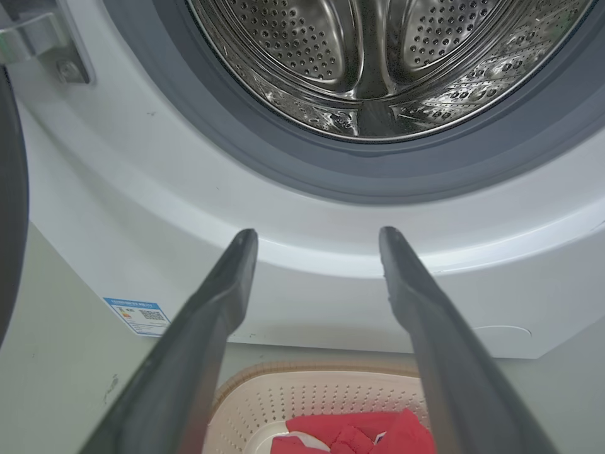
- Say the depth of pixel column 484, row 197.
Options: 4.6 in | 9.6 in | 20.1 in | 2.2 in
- 9.6 in
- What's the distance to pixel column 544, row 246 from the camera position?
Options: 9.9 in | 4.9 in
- 9.9 in
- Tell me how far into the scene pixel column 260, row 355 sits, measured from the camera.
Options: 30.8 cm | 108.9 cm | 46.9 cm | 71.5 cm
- 46.9 cm
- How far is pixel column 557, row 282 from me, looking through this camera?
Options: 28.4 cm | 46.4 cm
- 28.4 cm
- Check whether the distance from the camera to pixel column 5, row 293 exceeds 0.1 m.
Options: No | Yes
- Yes
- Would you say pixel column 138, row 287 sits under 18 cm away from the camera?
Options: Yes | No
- No
